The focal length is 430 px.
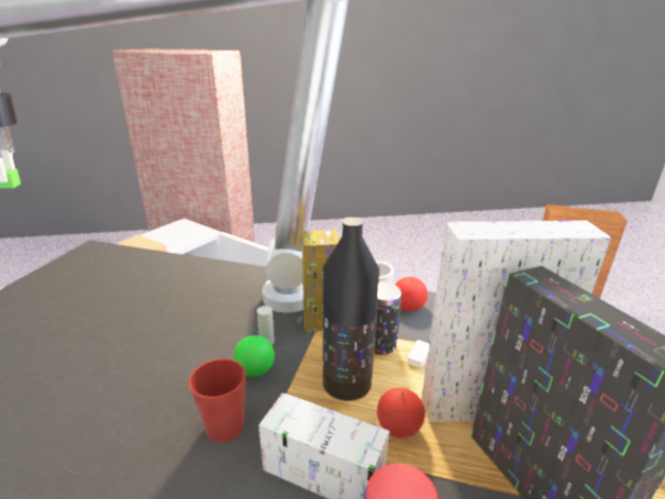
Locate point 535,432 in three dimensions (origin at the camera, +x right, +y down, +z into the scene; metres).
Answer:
(0.252, 0.227, 0.527)

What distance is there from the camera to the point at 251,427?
0.671 metres

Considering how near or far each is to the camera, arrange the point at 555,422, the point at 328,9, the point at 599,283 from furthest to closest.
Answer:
the point at 599,283, the point at 328,9, the point at 555,422

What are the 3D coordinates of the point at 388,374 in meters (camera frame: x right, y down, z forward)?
(0.102, 0.228, 0.776)

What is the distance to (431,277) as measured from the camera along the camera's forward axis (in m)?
2.712

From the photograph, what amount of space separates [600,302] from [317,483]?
41.4 centimetres

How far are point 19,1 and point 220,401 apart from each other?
2.273ft

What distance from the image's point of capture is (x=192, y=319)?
3.023ft

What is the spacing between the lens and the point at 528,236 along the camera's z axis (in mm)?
540

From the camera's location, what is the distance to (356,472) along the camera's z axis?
51.8 cm

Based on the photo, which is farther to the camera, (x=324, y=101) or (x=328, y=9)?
(x=324, y=101)

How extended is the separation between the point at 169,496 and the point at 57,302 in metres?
0.612

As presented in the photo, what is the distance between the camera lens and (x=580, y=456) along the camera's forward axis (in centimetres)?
47.0

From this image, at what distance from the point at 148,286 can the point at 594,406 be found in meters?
0.939

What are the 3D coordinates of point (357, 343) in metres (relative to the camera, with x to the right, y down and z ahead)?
(0.039, 0.147, 0.664)

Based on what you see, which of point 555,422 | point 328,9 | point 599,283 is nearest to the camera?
point 555,422

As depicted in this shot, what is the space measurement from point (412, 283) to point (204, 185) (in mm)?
1019

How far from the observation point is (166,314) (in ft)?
3.066

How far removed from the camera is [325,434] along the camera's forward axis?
54.8 centimetres

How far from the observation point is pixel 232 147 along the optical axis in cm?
161.0

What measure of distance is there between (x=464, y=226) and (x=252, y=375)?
440mm
